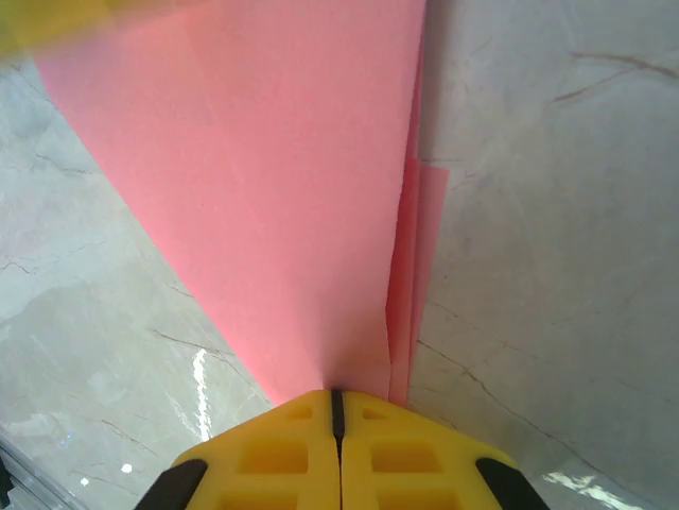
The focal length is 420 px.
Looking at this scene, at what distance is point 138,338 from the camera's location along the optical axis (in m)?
0.13

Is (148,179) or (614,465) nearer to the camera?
(614,465)

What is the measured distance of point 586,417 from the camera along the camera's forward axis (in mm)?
66

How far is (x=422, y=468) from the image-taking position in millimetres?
70

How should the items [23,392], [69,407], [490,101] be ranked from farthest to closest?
1. [23,392]
2. [69,407]
3. [490,101]

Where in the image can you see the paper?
[277,191]

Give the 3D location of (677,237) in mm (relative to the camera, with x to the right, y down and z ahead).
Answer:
(42, -2, 51)

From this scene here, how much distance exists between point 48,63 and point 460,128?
0.10 meters

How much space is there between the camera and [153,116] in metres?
0.09

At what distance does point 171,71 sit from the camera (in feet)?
0.26

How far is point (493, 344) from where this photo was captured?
0.227 feet

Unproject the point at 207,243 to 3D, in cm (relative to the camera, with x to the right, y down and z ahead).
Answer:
(-2.9, -0.3, 9.4)

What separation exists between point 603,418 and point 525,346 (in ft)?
0.05

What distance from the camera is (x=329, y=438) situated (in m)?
0.07

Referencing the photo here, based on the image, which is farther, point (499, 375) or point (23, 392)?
point (23, 392)

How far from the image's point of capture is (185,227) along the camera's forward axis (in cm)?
9.6

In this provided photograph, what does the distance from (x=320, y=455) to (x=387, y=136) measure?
5.0 cm

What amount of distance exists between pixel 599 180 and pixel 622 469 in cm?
4.7
